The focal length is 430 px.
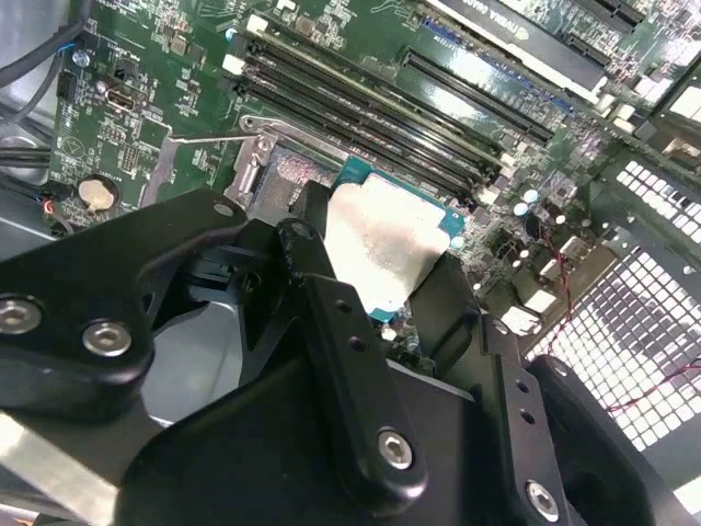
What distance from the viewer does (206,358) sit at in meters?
0.256

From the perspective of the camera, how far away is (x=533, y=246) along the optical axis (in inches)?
10.75

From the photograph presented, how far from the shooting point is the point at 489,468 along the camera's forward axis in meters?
0.075

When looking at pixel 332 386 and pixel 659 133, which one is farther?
pixel 659 133

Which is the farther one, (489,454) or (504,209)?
(504,209)

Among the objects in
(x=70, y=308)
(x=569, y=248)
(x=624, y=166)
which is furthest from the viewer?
(x=569, y=248)

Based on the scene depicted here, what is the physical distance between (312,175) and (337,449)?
0.202 meters

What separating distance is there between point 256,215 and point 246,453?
0.213m

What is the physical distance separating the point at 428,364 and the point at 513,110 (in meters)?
0.155

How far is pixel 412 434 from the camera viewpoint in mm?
66

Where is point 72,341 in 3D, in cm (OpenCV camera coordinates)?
(-3.7, 1.1, 5.7)

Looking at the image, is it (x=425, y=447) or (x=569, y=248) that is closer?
(x=425, y=447)

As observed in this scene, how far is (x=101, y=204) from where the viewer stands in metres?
0.257

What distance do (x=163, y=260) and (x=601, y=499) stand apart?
0.328 feet

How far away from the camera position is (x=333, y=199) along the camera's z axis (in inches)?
5.28

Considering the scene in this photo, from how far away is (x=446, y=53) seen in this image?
0.703 feet

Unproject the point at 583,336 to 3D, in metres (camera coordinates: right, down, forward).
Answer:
(0.130, 0.042, 0.240)

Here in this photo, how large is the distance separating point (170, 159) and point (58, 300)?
13.9 cm

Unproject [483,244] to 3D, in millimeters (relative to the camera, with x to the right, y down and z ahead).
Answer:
(86, -10, 276)

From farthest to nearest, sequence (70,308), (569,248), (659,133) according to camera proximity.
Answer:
(569,248)
(659,133)
(70,308)

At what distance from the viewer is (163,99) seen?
0.752 feet

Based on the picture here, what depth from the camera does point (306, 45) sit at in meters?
0.212

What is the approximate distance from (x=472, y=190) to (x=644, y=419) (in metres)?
0.136
